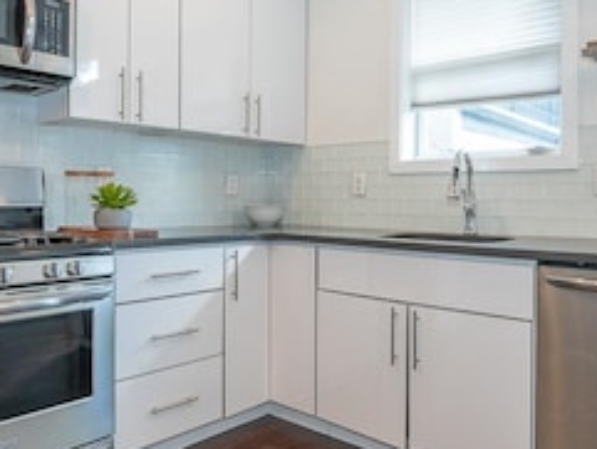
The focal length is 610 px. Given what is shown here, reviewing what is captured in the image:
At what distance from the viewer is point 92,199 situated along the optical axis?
263 cm

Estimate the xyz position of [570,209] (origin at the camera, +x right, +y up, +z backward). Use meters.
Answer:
(1.14, 0.07, -2.55)

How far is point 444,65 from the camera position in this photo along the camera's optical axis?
120 inches

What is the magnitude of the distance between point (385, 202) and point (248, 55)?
1037mm

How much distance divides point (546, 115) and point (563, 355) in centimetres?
122

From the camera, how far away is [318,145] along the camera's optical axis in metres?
3.50

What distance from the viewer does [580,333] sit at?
1.93 meters

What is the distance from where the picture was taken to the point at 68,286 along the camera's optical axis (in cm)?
205

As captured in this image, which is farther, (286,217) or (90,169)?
(286,217)

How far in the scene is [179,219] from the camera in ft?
10.6

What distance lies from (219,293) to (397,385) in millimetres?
841

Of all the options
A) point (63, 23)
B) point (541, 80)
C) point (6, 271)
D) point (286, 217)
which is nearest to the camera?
point (6, 271)

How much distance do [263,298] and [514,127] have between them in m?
1.41

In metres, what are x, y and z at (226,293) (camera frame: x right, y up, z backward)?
(-0.32, -0.30, -2.70)

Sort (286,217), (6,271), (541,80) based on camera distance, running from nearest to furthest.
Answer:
(6,271), (541,80), (286,217)

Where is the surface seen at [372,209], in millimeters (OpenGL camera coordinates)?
(396, 83, -3248)

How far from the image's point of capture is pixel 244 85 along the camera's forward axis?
3125 millimetres

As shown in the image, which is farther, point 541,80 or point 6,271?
point 541,80

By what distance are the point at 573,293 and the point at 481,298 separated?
1.06 ft

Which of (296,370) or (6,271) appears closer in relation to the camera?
(6,271)

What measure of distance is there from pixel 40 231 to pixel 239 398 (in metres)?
1.12

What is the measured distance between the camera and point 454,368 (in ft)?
7.43

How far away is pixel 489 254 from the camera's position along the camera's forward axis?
2.12m
